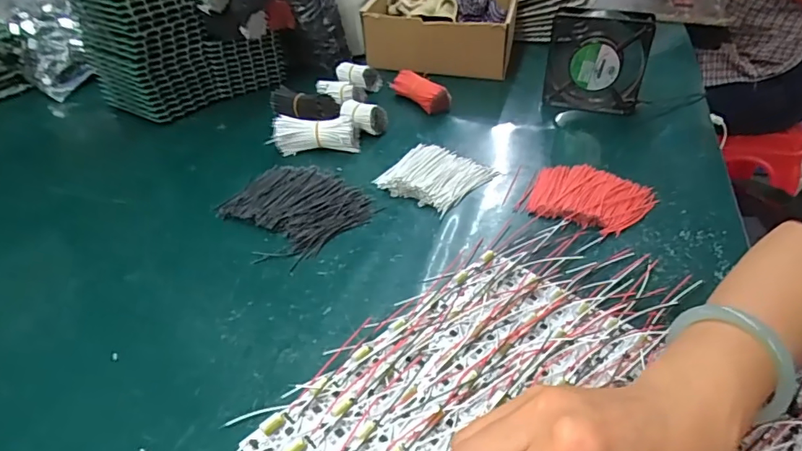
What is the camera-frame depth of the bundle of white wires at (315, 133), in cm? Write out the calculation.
Opposite edges: (271, 135), (359, 135)
Real size across the view ≈ 10.0 cm
Size in pixels = 359 - 271 = 88 px
Focal length ≈ 490 px
Depth = focal length · real size / size in pixels = 490 · 10.0 / 88 = 55.7 cm
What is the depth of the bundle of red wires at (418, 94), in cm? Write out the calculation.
Opposite edges: (394, 77), (449, 109)
Real size across the view ≈ 8.5 cm
Size in pixels = √((449 - 394)² + (109 - 77)²) = 64 px
Depth = focal length · real size / size in pixels = 490 · 8.5 / 64 = 65.1 cm
